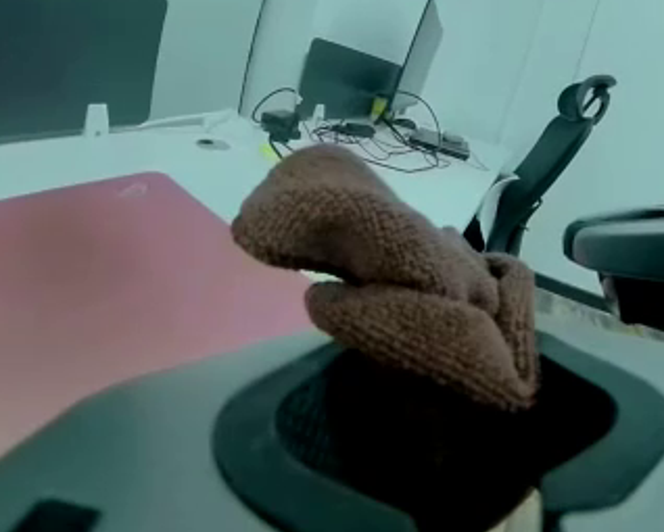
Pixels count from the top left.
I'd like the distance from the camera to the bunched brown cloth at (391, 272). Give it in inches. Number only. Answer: 2.8
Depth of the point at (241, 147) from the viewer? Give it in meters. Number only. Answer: 0.630
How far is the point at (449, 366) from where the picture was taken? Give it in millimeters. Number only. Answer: 64
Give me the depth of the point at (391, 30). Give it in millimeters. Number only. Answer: 1052
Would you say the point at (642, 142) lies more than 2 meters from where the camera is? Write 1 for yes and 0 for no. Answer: 0
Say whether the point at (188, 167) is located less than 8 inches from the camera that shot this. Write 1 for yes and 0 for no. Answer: 0
